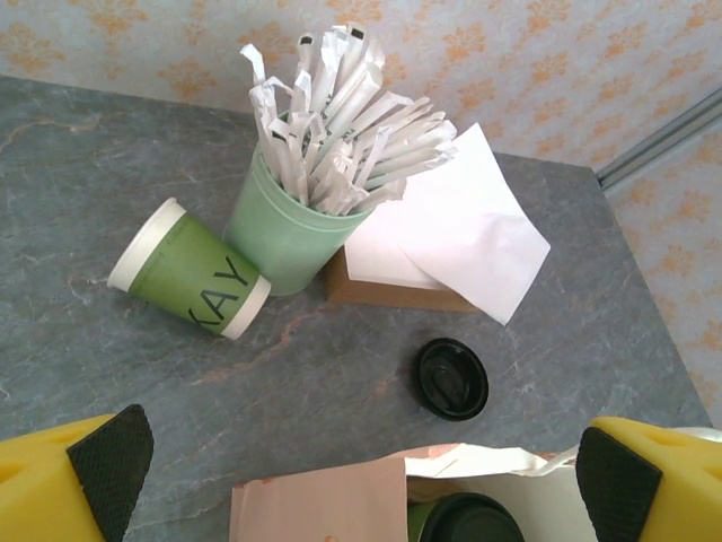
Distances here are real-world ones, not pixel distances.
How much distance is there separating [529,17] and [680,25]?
222mm

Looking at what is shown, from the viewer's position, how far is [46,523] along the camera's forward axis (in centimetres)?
6.6

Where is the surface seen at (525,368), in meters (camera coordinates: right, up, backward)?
(0.213, -0.121, -0.555)

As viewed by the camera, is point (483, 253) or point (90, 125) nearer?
point (90, 125)

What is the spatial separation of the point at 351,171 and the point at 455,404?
305mm

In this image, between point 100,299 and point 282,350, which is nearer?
point 100,299

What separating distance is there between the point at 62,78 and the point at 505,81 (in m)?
0.515

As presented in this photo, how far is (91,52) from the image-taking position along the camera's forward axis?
423 mm

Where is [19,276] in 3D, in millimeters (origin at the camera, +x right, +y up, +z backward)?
(-275, -3, -360)

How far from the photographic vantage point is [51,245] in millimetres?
380

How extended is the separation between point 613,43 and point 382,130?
0.472 meters

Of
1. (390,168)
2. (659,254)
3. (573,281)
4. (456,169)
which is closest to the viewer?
(390,168)

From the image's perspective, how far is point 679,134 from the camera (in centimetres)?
74.4

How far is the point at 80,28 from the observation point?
40.0 centimetres

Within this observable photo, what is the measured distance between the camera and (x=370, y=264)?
1.526 ft

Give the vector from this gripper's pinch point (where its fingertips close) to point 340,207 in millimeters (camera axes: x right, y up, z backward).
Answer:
(-12, 79, -209)

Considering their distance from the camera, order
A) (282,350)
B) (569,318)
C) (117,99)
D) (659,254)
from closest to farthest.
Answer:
(282,350)
(117,99)
(569,318)
(659,254)

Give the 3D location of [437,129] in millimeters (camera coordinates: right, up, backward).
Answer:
(59, 103, -321)

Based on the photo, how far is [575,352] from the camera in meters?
0.607

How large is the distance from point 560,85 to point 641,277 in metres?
0.373

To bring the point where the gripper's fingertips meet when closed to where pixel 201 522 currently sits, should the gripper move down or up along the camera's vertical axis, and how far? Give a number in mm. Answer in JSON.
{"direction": "down", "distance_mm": 161}

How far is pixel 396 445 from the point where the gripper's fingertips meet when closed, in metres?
0.375

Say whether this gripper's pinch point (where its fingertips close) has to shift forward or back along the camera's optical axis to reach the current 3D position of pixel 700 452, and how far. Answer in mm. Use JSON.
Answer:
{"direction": "back", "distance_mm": 20}

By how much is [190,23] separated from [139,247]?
233 mm

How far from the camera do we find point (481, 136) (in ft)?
1.820

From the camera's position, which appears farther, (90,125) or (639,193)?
(639,193)

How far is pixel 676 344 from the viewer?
0.772m
